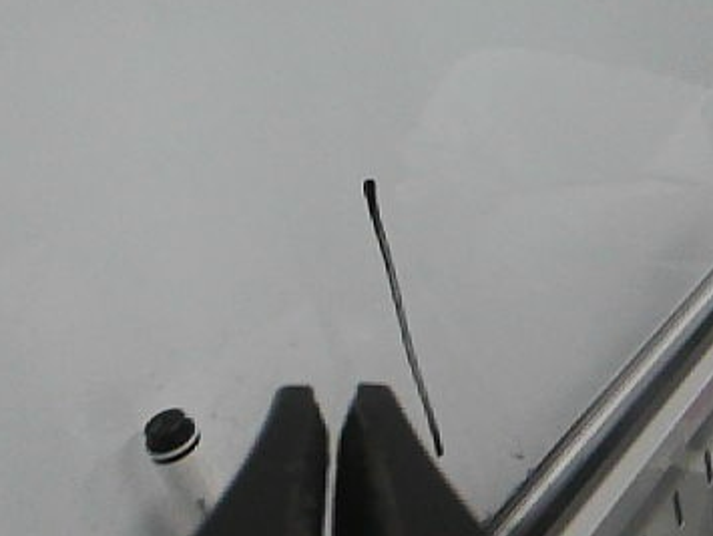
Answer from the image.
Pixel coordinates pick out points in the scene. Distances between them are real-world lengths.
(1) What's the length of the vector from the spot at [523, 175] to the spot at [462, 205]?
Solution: That's roughly 4.1 cm.
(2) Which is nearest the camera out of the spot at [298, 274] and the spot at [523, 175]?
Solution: Pretty sure it's the spot at [298, 274].
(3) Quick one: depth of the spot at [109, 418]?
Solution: Roughly 29.1 cm.
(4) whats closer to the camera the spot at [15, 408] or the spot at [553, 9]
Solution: Going with the spot at [15, 408].
